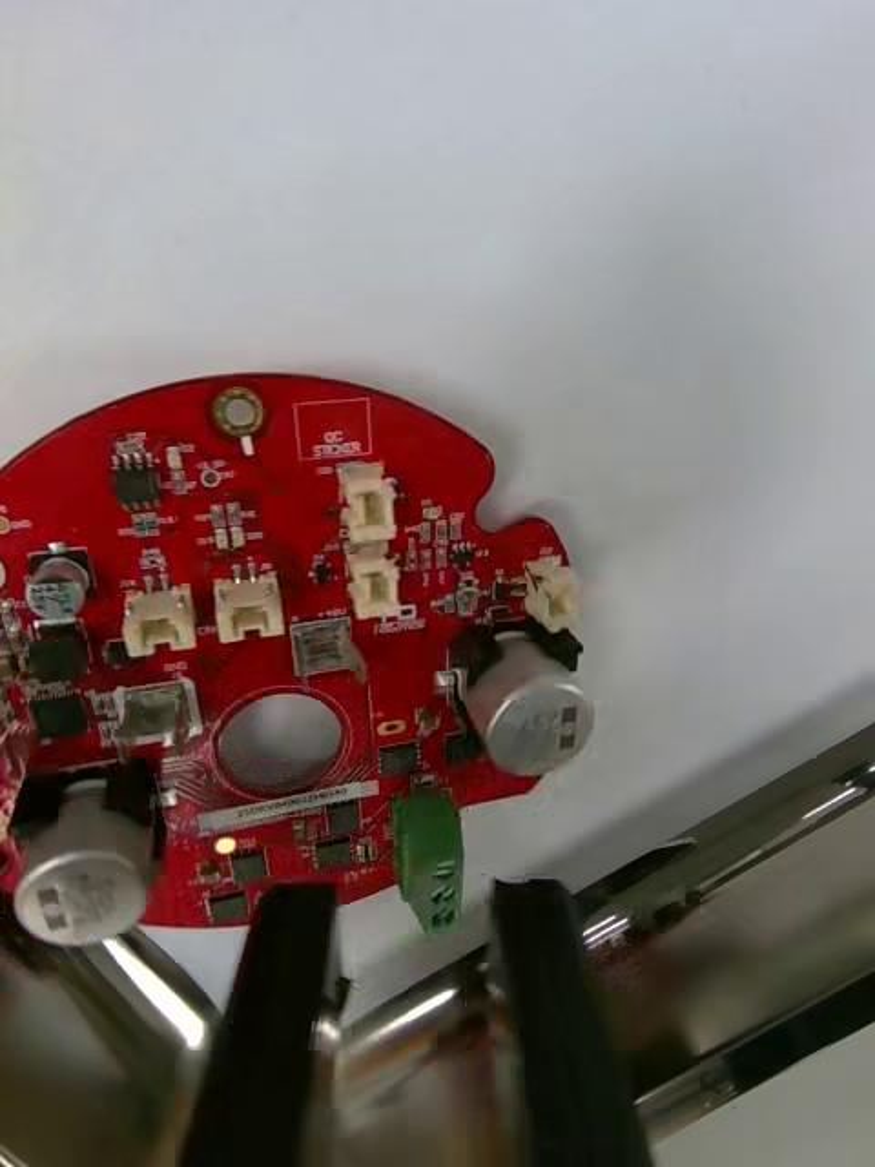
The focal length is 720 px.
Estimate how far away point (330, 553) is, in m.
0.096
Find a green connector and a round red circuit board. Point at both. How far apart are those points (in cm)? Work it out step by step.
Green connector: pixel (429, 857), depth ≈ 11.0 cm
Round red circuit board: pixel (155, 493), depth ≈ 8.9 cm
Offset across the image ≈ 6.4 cm
Depth offset = 11.0 − 8.9 = 2.1 cm
Straight-line distance = √(offset across the image² + depth offset²) = √(6.4² + 2.1²) = 6.7 cm
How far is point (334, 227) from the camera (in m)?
0.097
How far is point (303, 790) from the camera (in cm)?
11.4
